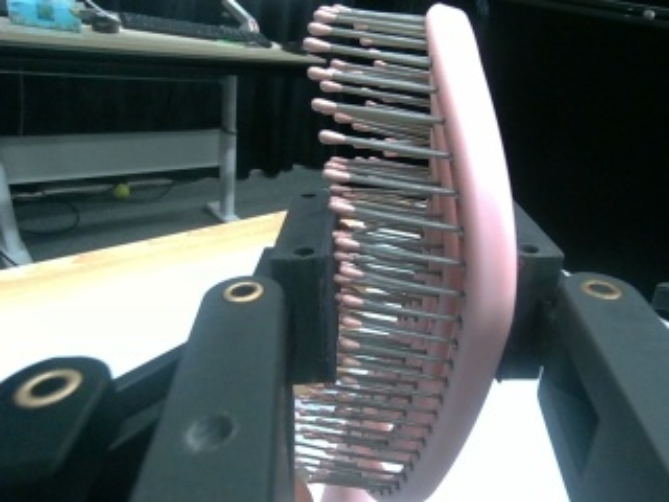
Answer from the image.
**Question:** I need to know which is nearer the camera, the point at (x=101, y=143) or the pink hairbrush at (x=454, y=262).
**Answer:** the pink hairbrush at (x=454, y=262)

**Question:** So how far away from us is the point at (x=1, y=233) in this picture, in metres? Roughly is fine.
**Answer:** approximately 1.56 m

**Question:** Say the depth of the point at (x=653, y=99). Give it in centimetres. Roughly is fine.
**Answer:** approximately 95 cm

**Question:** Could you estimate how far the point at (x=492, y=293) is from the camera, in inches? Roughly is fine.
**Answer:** approximately 3 in

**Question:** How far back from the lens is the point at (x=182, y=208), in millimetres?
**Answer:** approximately 2036 mm

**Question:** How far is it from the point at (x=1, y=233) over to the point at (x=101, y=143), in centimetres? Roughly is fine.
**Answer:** approximately 42 cm

